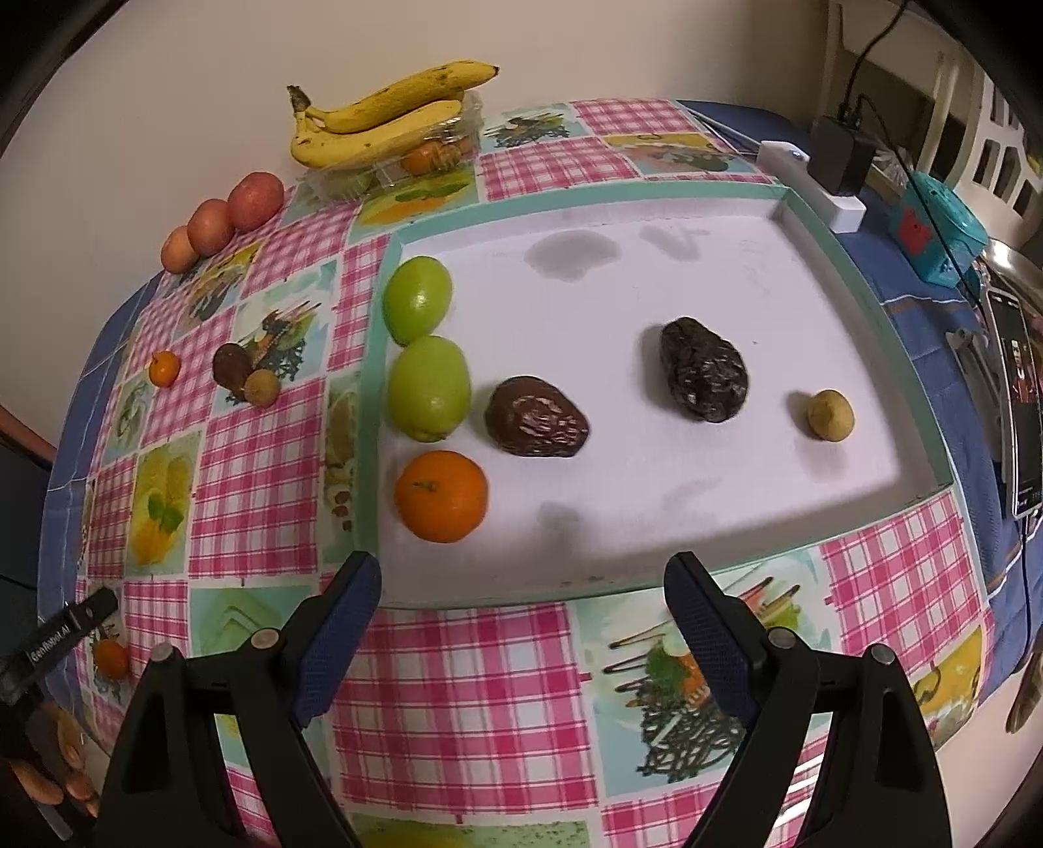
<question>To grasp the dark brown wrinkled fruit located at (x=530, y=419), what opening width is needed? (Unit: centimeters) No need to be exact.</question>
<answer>4 centimeters</answer>
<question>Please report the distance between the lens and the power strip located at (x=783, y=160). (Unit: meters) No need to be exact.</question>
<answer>0.23 meters</answer>
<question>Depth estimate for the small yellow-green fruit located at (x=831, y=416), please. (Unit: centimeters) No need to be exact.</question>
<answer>14 centimeters</answer>
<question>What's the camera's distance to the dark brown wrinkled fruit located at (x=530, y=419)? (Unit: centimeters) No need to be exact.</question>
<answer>16 centimeters</answer>
